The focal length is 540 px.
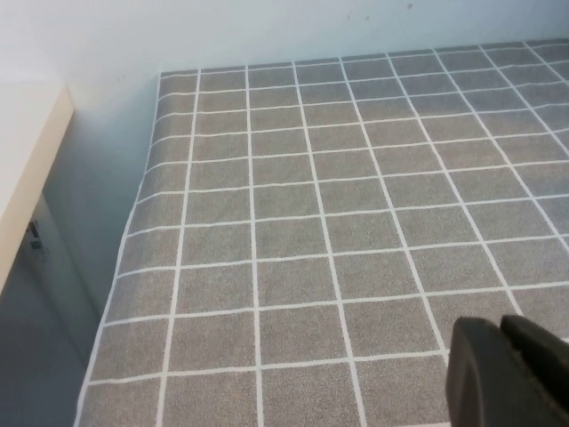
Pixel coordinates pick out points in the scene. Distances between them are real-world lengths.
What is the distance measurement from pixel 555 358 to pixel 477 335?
0.52 inches

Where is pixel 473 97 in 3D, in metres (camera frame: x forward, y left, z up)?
(0.490, -0.174, 0.112)

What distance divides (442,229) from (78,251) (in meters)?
0.505

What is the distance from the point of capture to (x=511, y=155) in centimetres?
42.1

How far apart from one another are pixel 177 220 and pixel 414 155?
194 millimetres

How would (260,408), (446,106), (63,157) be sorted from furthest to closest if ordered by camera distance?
(63,157) → (446,106) → (260,408)

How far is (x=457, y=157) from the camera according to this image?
1.391 ft

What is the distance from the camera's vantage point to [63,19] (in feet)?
1.689

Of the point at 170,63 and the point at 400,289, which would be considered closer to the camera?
the point at 400,289

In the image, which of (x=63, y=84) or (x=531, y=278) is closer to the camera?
(x=531, y=278)

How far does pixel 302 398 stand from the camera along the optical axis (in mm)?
277

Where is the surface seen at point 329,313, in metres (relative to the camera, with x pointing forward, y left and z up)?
(0.317, -0.029, -0.055)

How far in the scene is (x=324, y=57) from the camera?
1.853 feet

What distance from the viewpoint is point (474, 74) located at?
52.1cm

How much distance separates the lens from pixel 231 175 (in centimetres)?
42.5

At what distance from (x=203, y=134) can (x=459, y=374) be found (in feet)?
1.295

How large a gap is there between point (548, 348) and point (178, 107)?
45.9cm

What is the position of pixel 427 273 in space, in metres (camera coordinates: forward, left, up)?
(0.335, -0.091, -0.033)

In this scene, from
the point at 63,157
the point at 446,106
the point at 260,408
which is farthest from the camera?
the point at 63,157

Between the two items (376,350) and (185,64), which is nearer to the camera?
(376,350)

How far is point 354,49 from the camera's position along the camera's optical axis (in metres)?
0.562

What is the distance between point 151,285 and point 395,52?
37.2cm

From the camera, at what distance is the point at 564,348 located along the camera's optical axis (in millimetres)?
95
